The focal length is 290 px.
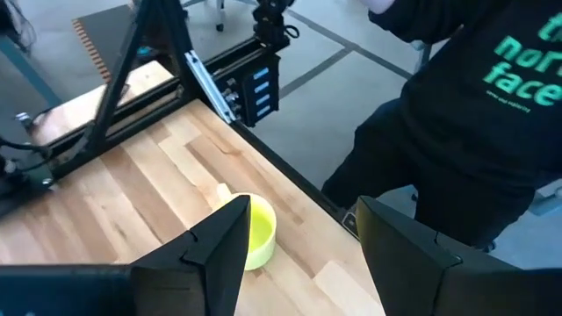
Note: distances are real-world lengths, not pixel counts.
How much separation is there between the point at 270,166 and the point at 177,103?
250 millimetres

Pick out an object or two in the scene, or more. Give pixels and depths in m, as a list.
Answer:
- dark sweatshirt (475, 114): 0.634 m

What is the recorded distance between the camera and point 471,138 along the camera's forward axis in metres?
0.66

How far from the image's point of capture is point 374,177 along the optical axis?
2.768ft

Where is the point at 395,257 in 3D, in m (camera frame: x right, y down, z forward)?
(0.031, 0.027, 0.078)

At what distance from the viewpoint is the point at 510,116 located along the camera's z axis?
0.60 metres

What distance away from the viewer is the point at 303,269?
0.41 m

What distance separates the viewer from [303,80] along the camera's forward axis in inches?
77.78

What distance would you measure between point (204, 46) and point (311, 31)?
869 millimetres

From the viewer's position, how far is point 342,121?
1.76m

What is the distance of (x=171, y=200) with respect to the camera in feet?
1.57

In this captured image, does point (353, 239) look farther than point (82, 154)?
No

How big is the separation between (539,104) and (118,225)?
809mm

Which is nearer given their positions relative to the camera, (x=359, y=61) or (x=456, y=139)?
(x=456, y=139)

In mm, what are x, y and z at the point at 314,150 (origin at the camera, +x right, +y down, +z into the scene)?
(181, -58, 1634)

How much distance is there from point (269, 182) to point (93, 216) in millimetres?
293

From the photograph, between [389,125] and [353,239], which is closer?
[353,239]

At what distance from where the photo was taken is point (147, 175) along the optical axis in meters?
0.51
